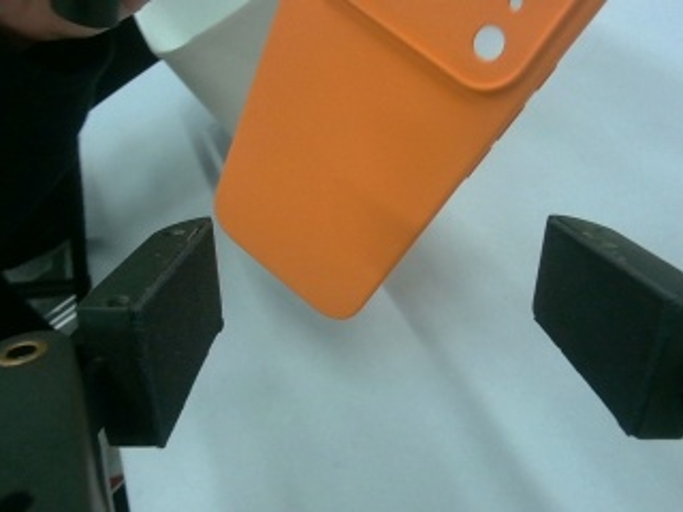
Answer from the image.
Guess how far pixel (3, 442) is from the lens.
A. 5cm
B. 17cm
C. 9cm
A
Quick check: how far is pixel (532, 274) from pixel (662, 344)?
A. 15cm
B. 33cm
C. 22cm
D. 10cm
A
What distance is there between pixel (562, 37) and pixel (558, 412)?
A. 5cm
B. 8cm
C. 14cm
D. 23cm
C
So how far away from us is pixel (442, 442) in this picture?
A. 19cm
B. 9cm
A
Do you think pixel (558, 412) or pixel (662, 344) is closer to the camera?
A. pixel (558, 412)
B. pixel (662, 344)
B
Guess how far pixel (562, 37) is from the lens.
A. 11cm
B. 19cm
A
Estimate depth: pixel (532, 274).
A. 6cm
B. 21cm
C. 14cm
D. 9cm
B
